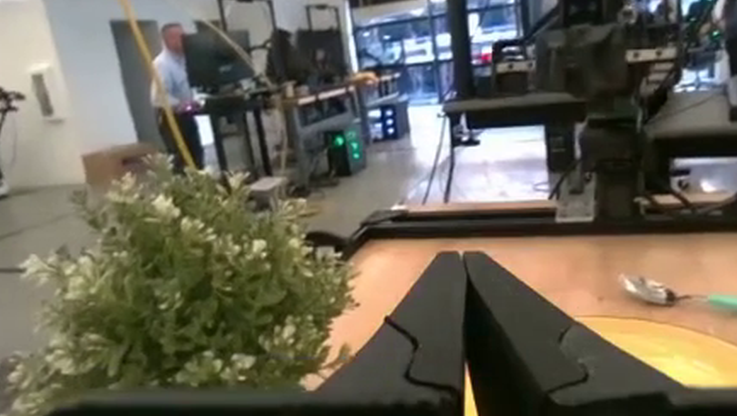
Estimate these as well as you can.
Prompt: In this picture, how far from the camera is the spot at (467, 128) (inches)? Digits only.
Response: 48.7

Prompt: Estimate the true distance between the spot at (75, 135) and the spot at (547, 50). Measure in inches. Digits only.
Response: 232.8

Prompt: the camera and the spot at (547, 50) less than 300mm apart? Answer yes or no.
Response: no

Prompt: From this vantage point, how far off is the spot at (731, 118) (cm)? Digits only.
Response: 94.0

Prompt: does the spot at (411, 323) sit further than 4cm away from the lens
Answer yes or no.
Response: yes

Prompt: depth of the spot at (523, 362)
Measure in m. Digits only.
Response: 0.065

